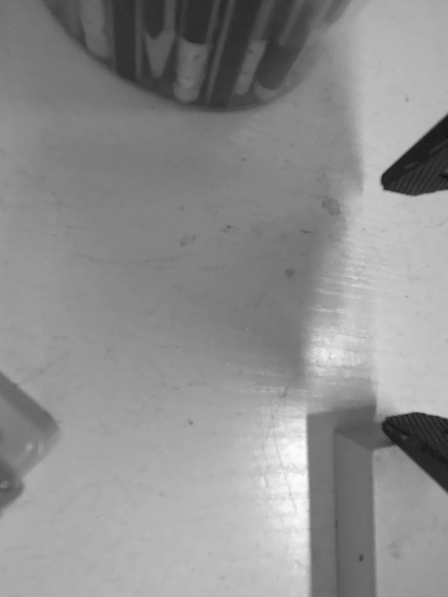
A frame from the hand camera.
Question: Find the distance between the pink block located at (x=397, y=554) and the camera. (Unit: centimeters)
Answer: 8.7 centimeters

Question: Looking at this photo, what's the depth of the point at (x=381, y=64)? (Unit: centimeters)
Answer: 11.2 centimeters

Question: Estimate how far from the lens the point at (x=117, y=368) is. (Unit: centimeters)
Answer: 8.2 centimeters

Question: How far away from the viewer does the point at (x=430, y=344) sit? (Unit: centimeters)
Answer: 11.4 centimeters

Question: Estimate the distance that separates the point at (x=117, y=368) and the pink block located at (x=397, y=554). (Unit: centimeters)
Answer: 8.6 centimeters

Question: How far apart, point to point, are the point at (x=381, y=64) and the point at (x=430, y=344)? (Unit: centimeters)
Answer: 9.9 centimeters

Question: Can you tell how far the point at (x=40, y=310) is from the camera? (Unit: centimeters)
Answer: 7.7 centimeters

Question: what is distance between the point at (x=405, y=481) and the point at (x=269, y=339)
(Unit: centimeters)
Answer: 5.2 centimeters

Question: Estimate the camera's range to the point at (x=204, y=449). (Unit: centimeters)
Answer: 8.8 centimeters

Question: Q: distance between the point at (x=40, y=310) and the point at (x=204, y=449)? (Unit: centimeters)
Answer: 5.4 centimeters

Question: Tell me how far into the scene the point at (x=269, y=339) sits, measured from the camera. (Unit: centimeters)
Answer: 9.5 centimeters

